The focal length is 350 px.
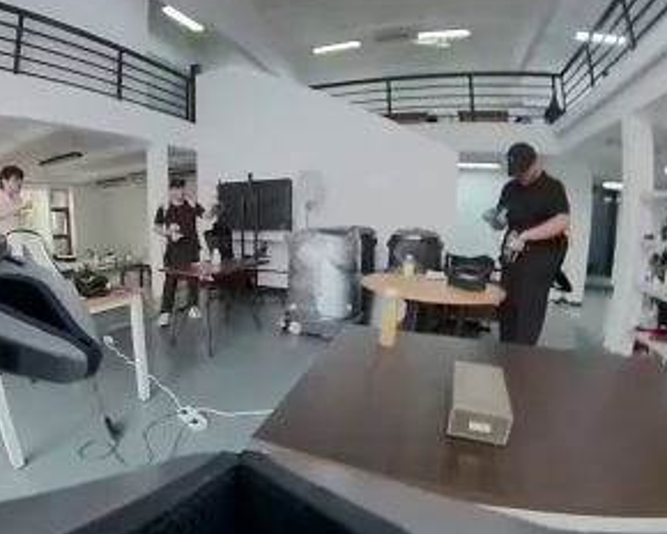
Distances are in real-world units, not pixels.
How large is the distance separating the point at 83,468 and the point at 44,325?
68.98 inches

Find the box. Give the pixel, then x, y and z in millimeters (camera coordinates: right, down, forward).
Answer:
(481, 403), at (315, 274, 692)

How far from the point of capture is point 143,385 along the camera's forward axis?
1927 mm

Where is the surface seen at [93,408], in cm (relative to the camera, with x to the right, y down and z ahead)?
(-148.9, 91.4, 173.9)

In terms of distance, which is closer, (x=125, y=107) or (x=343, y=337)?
(x=343, y=337)

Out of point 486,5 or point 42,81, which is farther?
point 486,5

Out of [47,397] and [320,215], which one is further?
[320,215]

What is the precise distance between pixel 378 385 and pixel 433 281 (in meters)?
1.857

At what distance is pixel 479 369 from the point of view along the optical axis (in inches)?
33.97

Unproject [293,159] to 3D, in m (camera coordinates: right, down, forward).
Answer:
(-0.539, -1.544, 4.901)

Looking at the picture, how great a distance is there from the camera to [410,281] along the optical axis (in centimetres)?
260.9

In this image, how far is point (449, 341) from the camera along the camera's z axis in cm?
125.1

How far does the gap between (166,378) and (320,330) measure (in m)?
1.633

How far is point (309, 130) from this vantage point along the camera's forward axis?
4.806m

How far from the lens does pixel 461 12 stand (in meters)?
6.642

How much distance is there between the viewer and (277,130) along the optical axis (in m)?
4.926

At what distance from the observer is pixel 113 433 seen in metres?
1.515

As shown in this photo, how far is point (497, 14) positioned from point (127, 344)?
898.6cm
